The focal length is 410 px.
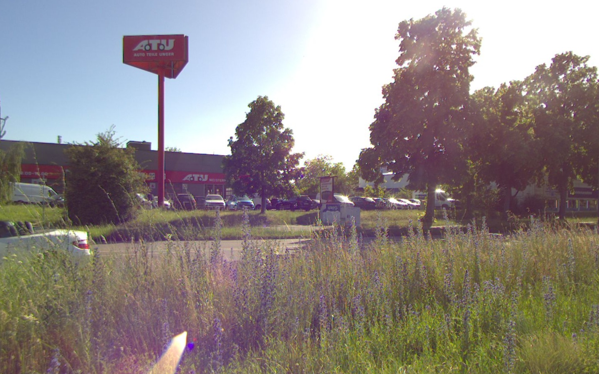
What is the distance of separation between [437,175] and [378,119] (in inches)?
251

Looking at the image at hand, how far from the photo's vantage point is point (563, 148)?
40831mm

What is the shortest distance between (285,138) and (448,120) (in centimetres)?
1203

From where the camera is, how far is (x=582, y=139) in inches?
1714

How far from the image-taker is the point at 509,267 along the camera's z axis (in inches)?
241

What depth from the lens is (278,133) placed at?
3074 centimetres

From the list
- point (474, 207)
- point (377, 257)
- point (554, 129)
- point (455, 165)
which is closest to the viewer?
point (377, 257)

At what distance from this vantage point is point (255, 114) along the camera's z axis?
33.6 metres

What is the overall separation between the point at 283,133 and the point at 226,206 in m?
7.87

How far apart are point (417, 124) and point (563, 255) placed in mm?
24823

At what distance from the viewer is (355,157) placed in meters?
33.1

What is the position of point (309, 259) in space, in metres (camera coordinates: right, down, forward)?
(0.11, 0.88, 5.19)

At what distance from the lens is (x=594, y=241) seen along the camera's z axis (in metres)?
8.35

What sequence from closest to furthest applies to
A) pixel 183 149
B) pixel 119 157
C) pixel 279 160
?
pixel 119 157 → pixel 279 160 → pixel 183 149

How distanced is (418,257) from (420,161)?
2865cm

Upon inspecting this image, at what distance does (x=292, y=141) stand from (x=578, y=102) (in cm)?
2944

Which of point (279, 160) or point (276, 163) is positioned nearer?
point (279, 160)

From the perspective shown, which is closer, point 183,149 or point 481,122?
point 481,122

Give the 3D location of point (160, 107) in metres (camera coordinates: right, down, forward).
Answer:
(-11.72, -6.43, 34.29)

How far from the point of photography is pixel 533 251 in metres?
7.31

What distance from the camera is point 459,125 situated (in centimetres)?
3068

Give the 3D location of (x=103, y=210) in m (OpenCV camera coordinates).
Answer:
(-12.96, 1.49, 26.51)

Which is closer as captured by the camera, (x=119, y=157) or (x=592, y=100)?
(x=119, y=157)
